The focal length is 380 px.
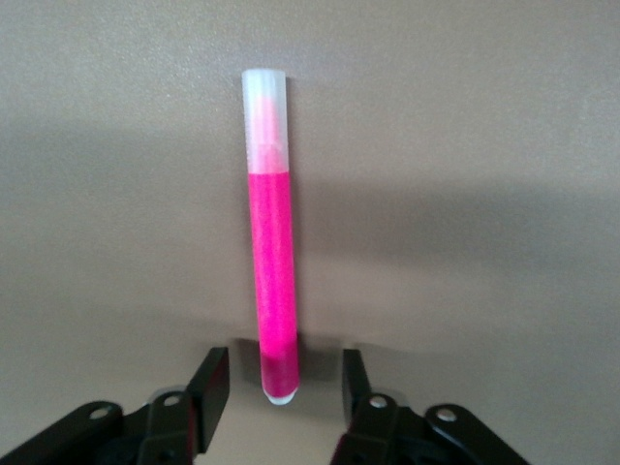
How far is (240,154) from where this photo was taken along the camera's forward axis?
144 mm

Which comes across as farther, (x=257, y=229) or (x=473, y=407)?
(x=473, y=407)

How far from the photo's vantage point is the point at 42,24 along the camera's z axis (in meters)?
0.138

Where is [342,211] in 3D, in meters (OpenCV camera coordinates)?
(0.012, -0.009, 0.146)

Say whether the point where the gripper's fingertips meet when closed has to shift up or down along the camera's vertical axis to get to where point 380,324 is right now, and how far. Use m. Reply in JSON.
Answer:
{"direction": "up", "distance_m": 0.022}

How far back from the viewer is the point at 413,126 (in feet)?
0.449

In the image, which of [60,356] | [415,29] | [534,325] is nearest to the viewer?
[415,29]

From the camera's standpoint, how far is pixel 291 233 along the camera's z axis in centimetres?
14.4

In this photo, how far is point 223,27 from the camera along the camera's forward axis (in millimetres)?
133

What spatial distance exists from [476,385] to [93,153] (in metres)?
0.186

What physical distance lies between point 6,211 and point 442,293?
0.607ft

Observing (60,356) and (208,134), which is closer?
(208,134)

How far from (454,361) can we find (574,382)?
5.1cm

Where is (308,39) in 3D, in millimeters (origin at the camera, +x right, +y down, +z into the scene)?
(-1, -69, 132)

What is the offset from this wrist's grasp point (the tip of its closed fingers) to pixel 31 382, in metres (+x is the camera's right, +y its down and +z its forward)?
(-0.124, 0.011, 0.014)

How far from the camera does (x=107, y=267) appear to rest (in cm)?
16.0

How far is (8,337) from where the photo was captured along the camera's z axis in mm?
172

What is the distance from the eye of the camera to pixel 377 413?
0.359 feet

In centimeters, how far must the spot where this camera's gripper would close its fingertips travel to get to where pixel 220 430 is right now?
4.9

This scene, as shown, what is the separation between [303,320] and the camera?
15.9 cm

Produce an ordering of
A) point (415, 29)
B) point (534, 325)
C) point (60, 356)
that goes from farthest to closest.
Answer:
1. point (60, 356)
2. point (534, 325)
3. point (415, 29)

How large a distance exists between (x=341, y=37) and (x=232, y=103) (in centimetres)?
4.6

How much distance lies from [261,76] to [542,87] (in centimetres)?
9.8

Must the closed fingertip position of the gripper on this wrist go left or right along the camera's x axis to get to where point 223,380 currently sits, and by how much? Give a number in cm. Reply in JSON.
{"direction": "left", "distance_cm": 2.6}

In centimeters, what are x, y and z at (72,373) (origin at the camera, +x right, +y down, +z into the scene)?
(-11.3, 6.6, 17.5)

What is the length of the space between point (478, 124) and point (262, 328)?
11.2 centimetres

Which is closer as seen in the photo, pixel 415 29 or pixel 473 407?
pixel 415 29
